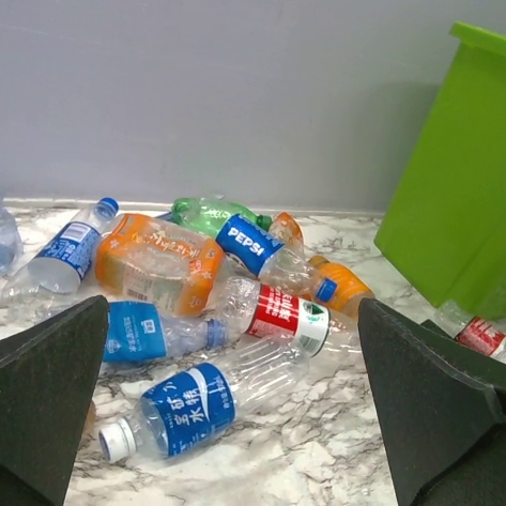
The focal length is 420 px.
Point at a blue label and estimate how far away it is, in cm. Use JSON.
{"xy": [195, 401], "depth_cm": 37.1}
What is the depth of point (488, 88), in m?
0.565
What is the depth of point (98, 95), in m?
0.591
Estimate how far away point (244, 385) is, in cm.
46.3
